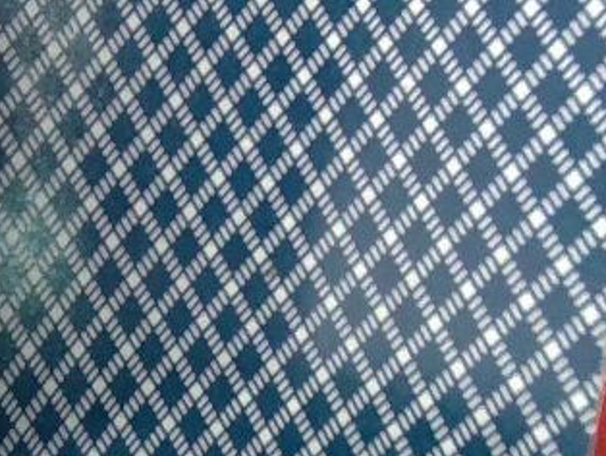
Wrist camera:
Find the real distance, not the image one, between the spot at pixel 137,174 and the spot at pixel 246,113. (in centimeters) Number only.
1.0
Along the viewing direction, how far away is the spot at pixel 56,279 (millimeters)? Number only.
59
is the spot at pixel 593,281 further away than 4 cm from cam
yes
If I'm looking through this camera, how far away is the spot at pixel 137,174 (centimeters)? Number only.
5.9
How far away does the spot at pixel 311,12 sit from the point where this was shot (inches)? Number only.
2.3
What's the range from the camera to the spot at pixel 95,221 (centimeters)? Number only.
5.9
